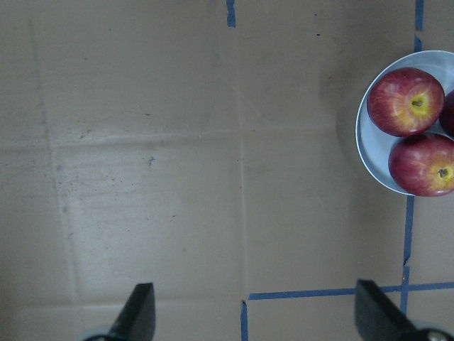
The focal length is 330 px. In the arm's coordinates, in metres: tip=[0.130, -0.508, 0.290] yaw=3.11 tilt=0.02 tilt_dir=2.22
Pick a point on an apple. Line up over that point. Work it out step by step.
Apple: at (406, 99)
Spot straight below the gripper: (235, 187)
Gap right in the picture: about 0.186 m
Gap up in the picture: about 0.107 m
Picture right, in the arm's axes = (cos(yaw), sin(yaw)) = (cos(3.11), sin(3.11)) = (-1.000, 0.032)
Picture up, in the arm's axes = (-sin(yaw), cos(yaw)) = (-0.032, -1.000)
Move = gap right * picture right + gap up * picture up = 0.186 * (-1.000, 0.032) + 0.107 * (-0.032, -1.000) = (-0.189, -0.101) m
Target = tip + move = (0.130, -0.508) + (-0.189, -0.101) = (-0.059, -0.609) m
Length of the move = sqrt((-0.189)^2 + (-0.101)^2) = 0.214 m
Already lined up (within 0.02 m)? 0.214 >= 0.02, so no
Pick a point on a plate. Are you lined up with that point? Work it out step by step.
Plate: at (374, 143)
Spot straight below the gripper: (235, 187)
Gap right in the picture: about 0.182 m
Gap up in the picture: about 0.057 m
Picture right, in the arm's axes = (cos(yaw), sin(yaw)) = (cos(3.11), sin(3.11)) = (-1.000, 0.032)
Picture up, in the arm's axes = (-sin(yaw), cos(yaw)) = (-0.032, -1.000)
Move = gap right * picture right + gap up * picture up = 0.182 * (-1.000, 0.032) + 0.057 * (-0.032, -1.000) = (-0.184, -0.051) m
Target = tip + move = (0.130, -0.508) + (-0.184, -0.051) = (-0.054, -0.559) m
Length of the move = sqrt((-0.184)^2 + (-0.051)^2) = 0.191 m
Lined up (within 0.02 m)? 0.191 >= 0.02, so no
